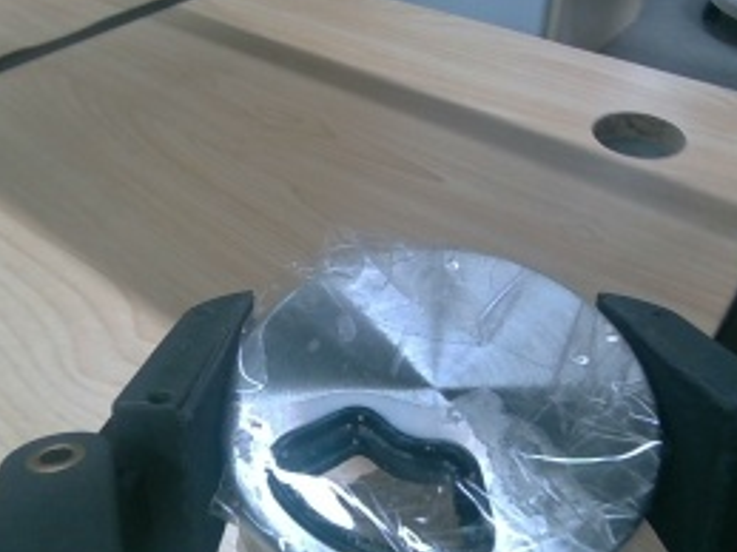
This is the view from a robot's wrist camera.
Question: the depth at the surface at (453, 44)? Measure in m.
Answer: 0.518 m

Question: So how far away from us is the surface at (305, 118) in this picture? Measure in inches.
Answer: 17.1 in

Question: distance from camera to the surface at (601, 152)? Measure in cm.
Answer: 39.1 cm

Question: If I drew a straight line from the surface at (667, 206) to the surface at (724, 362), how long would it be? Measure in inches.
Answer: 11.8 in

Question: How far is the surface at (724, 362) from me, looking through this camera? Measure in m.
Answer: 0.079 m

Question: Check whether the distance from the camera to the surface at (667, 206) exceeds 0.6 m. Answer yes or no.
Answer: no

